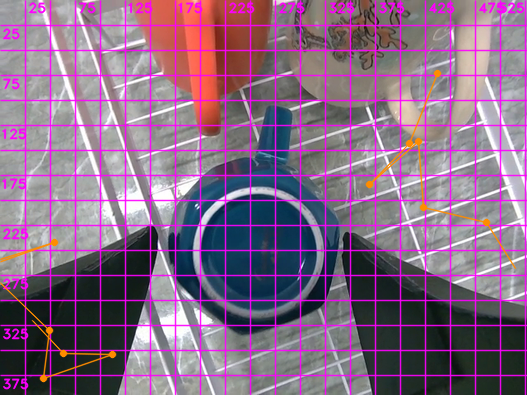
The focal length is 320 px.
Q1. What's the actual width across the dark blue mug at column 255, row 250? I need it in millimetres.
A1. 61 mm.

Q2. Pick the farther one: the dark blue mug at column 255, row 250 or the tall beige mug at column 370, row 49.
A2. The tall beige mug.

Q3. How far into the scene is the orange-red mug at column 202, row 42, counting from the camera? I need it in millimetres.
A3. 146 mm.

